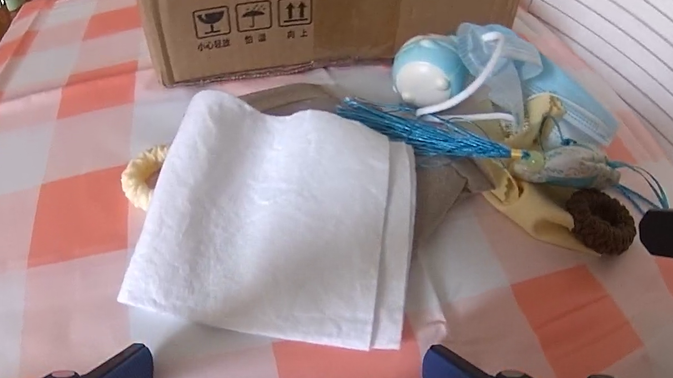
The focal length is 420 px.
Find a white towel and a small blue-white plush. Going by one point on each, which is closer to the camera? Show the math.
White towel: pixel (266, 229), depth ≈ 16.3 cm
Small blue-white plush: pixel (430, 71), depth ≈ 20.4 cm
Depths: 16.3 < 20.4
Answer: white towel
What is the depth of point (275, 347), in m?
0.154
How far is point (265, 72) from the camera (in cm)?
24.6
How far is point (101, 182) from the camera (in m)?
0.202
